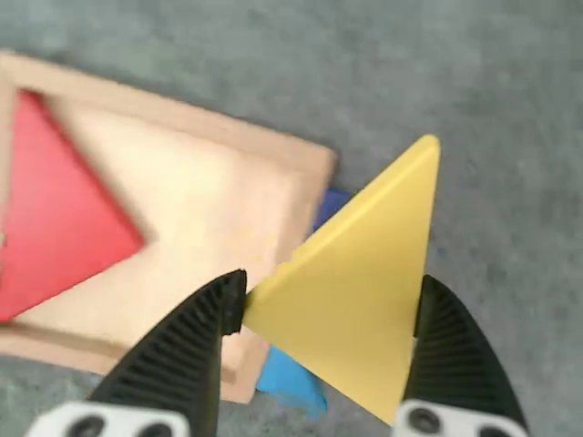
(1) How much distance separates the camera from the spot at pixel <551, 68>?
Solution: 174mm
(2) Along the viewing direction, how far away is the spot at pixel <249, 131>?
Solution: 163mm
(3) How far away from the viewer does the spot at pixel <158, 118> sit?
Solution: 159mm
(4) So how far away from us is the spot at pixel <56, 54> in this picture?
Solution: 157mm
